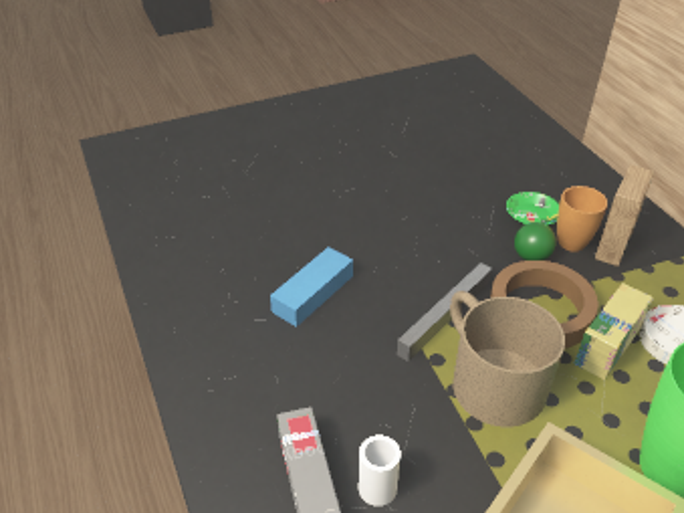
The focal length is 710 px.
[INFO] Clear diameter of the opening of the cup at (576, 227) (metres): 0.043 m
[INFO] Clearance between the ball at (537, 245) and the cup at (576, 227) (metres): 0.013 m
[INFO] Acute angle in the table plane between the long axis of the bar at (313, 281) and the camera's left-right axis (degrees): 52°
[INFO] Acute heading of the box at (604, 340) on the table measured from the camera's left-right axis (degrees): 51°
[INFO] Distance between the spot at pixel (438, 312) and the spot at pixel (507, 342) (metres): 0.071 m
